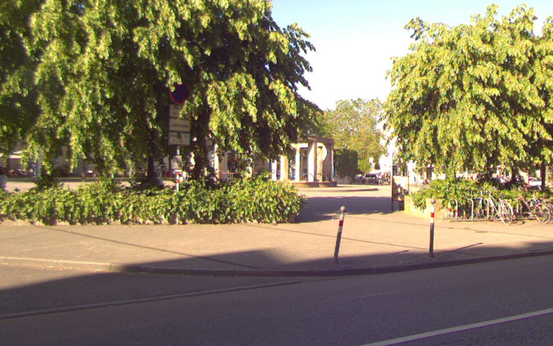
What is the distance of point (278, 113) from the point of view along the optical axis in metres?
14.6

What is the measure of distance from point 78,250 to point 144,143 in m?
5.46

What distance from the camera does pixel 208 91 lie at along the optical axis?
12.8 meters

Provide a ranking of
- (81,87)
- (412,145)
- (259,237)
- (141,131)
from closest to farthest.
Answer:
(259,237) → (81,87) → (141,131) → (412,145)

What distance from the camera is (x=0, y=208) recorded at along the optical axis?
13592 mm

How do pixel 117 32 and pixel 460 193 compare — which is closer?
pixel 117 32

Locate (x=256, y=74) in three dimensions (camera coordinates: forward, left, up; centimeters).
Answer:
(1438, 51, 266)

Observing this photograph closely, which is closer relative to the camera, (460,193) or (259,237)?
(259,237)

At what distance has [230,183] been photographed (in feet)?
49.0

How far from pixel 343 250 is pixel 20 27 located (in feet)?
31.7

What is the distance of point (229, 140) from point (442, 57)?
6842mm

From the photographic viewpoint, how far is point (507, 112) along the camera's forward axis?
50.1 feet

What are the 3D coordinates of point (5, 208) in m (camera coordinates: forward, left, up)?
(13.88, 6.63, -0.84)

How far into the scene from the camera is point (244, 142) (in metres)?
14.7

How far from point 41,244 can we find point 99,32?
4.74 meters

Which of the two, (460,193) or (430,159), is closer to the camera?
(460,193)

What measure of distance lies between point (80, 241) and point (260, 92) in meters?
6.01

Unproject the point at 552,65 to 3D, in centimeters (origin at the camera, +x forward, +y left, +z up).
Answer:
(1569, -935, 350)

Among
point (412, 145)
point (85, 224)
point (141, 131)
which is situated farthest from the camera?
point (412, 145)

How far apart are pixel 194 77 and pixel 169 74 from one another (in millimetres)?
702

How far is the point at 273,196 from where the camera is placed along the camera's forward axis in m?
14.1

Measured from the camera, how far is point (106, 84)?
41.8ft

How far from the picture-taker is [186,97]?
13.7 m
